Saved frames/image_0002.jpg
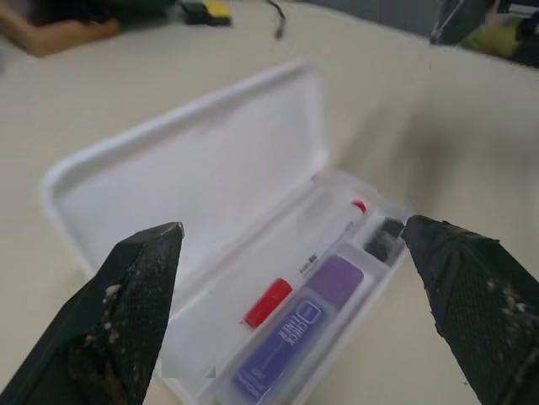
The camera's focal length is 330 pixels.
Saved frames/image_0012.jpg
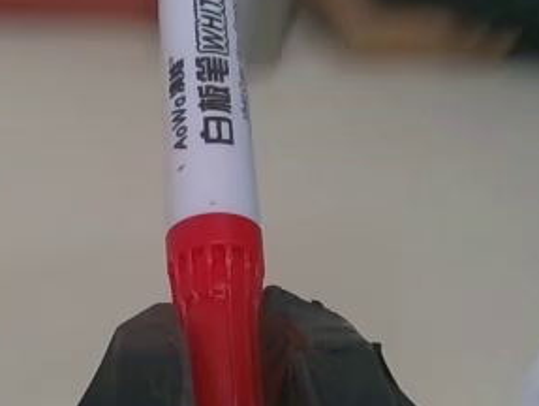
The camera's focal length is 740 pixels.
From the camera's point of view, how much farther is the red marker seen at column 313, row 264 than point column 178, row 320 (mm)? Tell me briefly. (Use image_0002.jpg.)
32 millimetres, approximately.
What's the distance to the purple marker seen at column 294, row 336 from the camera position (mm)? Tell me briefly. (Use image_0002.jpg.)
Depth: 180 millimetres.
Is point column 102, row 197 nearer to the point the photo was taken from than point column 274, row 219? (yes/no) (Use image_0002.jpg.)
yes
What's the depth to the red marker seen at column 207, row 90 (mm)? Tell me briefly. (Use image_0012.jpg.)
116 millimetres.
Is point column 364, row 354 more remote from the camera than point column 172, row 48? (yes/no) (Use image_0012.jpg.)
no
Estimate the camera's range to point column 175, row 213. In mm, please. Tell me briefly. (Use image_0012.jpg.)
It's 106 millimetres away.
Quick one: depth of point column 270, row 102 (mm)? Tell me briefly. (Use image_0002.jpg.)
Maybe 217 millimetres.
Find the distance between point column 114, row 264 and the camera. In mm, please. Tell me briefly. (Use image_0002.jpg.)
The camera is 71 millimetres from point column 114, row 264.
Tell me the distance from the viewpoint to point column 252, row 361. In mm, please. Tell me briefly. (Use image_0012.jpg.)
Estimated at 93 millimetres.
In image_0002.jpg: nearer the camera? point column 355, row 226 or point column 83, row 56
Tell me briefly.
Point column 355, row 226.
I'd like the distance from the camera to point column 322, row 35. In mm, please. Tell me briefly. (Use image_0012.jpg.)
Roughly 506 millimetres from the viewpoint.
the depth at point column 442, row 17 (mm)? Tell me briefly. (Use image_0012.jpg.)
Depth: 494 millimetres.
